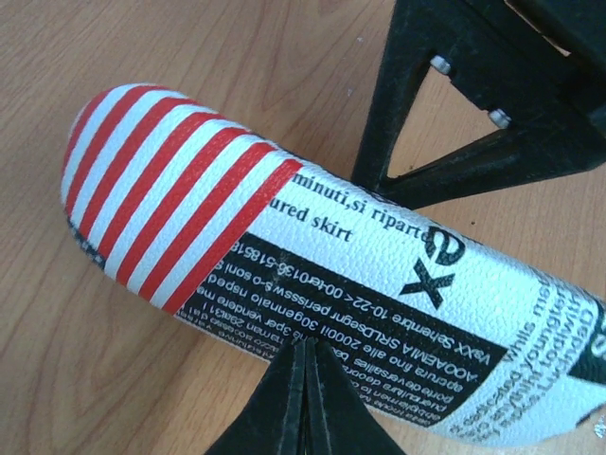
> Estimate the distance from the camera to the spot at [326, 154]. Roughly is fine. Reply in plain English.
The spot at [326, 154] sits 171 mm from the camera.
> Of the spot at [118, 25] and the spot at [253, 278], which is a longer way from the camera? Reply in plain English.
Ranking the spot at [118, 25] and the spot at [253, 278] by depth, the farther comes out as the spot at [118, 25].
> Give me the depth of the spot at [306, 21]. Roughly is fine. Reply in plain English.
The spot at [306, 21] sits 195 mm from the camera.
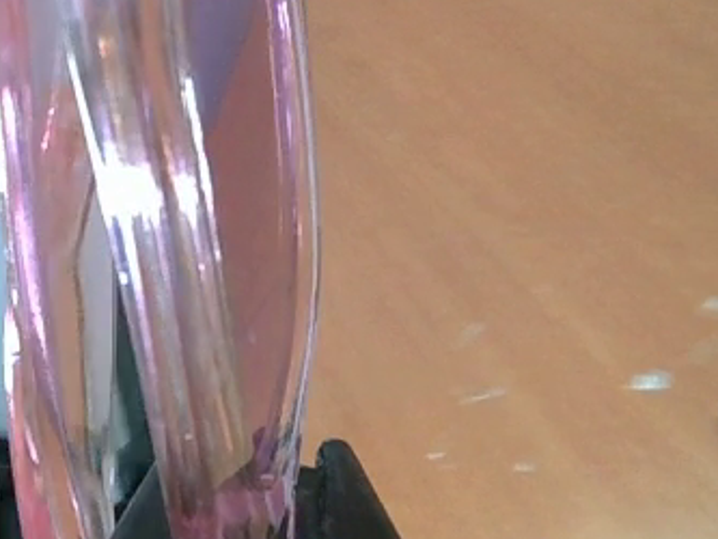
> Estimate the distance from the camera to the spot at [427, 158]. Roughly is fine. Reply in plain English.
The spot at [427, 158] sits 457 mm from the camera.
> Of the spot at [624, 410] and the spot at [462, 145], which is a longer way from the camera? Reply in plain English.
Ranking the spot at [624, 410] and the spot at [462, 145] by depth, the farther comes out as the spot at [462, 145].
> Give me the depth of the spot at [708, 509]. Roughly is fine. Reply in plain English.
The spot at [708, 509] sits 312 mm from the camera.
